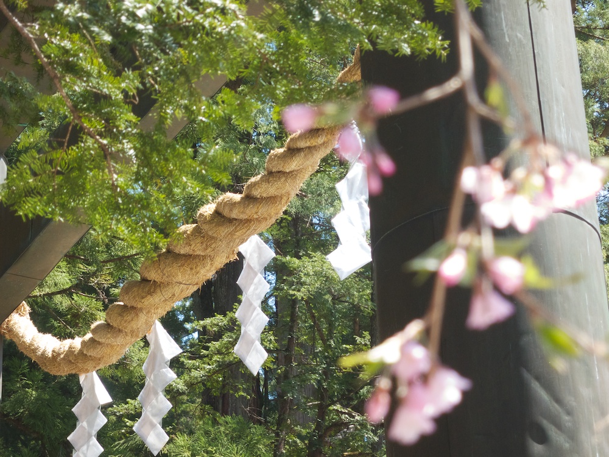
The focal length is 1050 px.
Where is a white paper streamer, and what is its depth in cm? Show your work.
Position in the image: (253, 303)
Edge pixels: (251, 372), (255, 234)
Size in the image = sqrt((255 - 251)^2 + (372 - 234)^2) = 138 px
Actual size: about 47.5 cm
Distance from the camera = focal length * actual size / size in the image = 1050 * 47.5 / 138 = 361.4 cm
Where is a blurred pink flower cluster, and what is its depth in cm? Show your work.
Position in the image: (531, 189)
Edge pixels: (464, 191), (604, 177)
Size in the image = sqrt((604 - 464)^2 + (191 - 177)^2) = 141 px
Actual size: about 8.2 cm
Distance from the camera = focal length * actual size / size in the image = 1050 * 8.2 / 141 = 61.1 cm
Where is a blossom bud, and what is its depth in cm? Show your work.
Position in the image: (299, 117)
Edge pixels: (283, 120), (316, 114)
Size in the image = sqrt((316 - 283)^2 + (120 - 114)^2) = 34 px
Actual size: about 2.3 cm
Distance from the camera = focal length * actual size / size in the image = 1050 * 2.3 / 34 = 71.0 cm
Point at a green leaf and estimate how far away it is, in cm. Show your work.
Position in the image: (429, 258)
Edge pixels: (404, 270), (451, 246)
Size in the image = sqrt((451 - 404)^2 + (270 - 246)^2) = 53 px
Actual size: about 2.9 cm
Distance from the camera = focal length * actual size / size in the image = 1050 * 2.9 / 53 = 57.5 cm
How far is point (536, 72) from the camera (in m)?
1.509
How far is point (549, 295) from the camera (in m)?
1.380
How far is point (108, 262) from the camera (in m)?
5.168
